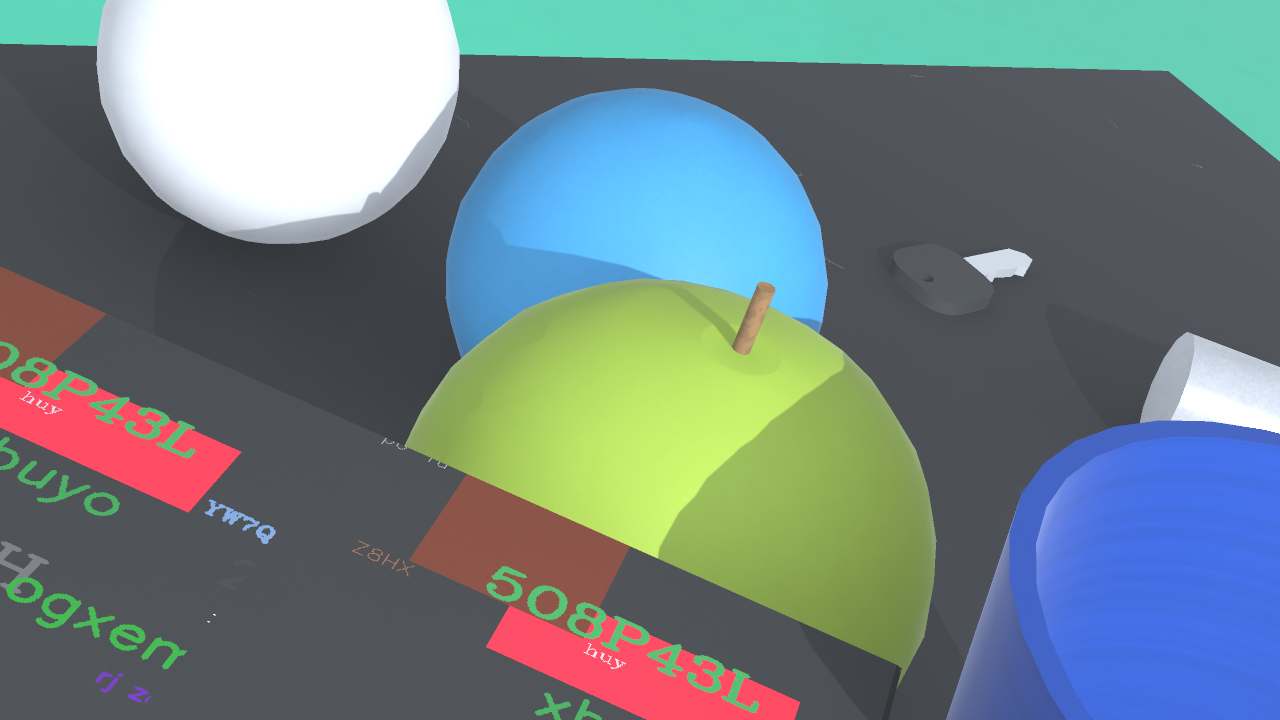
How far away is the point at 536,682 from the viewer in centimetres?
19.0

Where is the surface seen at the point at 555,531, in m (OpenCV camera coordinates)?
(-0.009, 0.019, 0.210)

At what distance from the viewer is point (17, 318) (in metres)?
0.212

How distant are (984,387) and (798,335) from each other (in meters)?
0.153

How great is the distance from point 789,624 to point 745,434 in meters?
0.037

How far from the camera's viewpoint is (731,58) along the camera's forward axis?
9.006 feet

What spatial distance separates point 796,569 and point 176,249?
0.168 metres

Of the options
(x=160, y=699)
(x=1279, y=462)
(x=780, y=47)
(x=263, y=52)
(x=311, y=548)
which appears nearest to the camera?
(x=160, y=699)

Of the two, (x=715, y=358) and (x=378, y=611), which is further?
(x=715, y=358)

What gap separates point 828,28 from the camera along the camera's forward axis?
115.87 inches

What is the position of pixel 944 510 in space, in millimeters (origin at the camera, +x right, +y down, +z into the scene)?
(59, 29, 365)

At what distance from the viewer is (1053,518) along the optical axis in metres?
0.214

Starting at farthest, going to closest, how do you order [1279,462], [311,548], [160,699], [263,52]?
[263,52], [1279,462], [311,548], [160,699]

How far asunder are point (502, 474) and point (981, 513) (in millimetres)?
153

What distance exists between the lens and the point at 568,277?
0.302 meters

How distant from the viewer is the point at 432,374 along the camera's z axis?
35.0cm

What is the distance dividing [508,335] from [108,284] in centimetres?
11.4

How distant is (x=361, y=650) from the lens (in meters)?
0.187

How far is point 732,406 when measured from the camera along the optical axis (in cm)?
24.3

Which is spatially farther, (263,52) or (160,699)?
(263,52)

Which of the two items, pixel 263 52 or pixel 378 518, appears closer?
pixel 378 518

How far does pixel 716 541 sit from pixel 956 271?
0.711 ft

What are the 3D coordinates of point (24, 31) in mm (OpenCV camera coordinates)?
(-717, -383, 2210)
